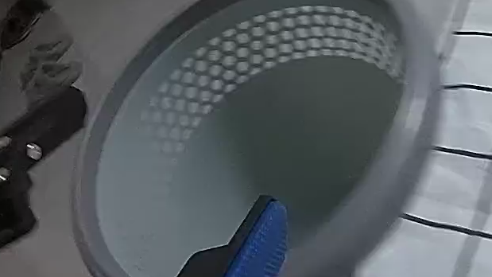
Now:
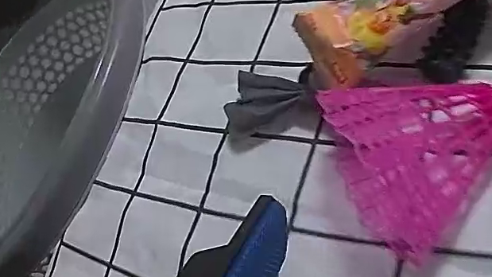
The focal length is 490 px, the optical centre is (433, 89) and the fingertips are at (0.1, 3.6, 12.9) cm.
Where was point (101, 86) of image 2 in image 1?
[421, 108]
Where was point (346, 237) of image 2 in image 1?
out of view
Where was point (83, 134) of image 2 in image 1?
[404, 158]
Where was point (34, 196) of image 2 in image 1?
[332, 227]
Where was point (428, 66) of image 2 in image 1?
out of view
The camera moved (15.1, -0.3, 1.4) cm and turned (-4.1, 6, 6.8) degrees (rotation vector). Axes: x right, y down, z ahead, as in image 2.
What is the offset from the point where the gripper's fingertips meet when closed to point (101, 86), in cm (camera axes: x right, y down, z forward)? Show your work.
Match in image 1: (421, 108)
Lens distortion: too large to triangulate
Estimated depth ≈ 22.4 cm
Right of the camera ≈ -18.3 cm
Down from the camera ≈ -0.2 cm
From the fingertips = (right, down, depth) - fingertips = (-18.3, -0.2, 22.4) - (0.1, 3.6, 12.9) = (-18.4, -3.8, 9.5) cm
Would closing now pinch that exact spot? no
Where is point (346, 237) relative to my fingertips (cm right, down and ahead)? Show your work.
Match in image 1: out of view, so can't triangulate
Estimated depth ≈ 17.4 cm
Right of the camera ≈ -3.3 cm
Down from the camera ≈ 5.5 cm
From the fingertips = (right, down, depth) - fingertips = (-3.3, 5.5, 17.4) - (0.1, 3.6, 12.9) = (-3.4, 1.9, 4.5) cm
Would closing now pinch that exact spot? no
